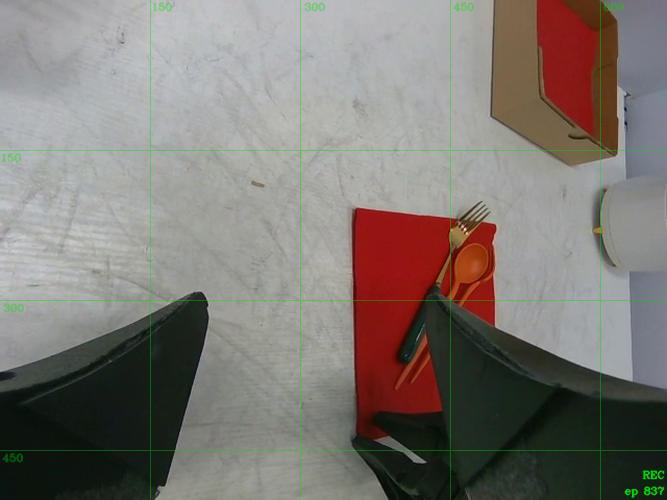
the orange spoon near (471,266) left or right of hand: right
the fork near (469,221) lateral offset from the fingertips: 15.1 cm right
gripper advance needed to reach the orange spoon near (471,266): 18.2 cm
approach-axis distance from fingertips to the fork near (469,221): 23.0 cm
